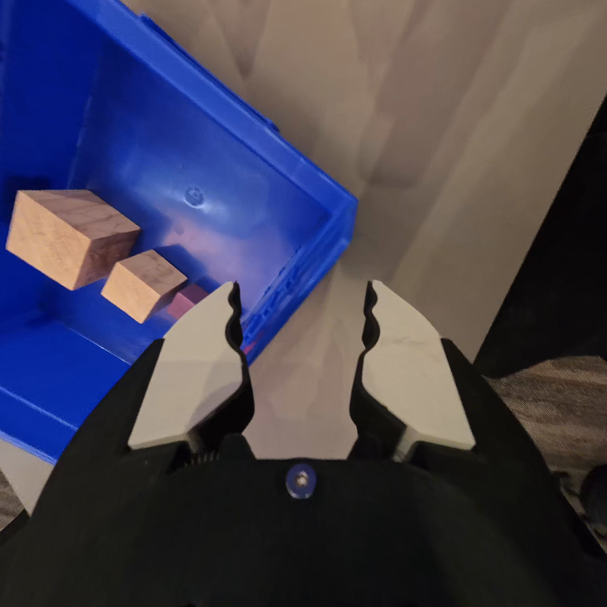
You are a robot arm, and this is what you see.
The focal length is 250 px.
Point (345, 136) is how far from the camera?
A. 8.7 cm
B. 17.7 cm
B.
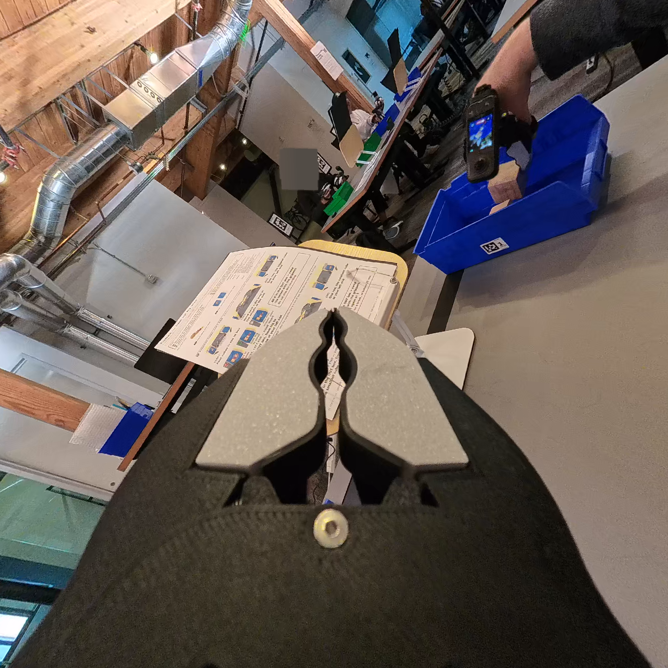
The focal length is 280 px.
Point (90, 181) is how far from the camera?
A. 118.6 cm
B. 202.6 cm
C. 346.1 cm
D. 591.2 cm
C.
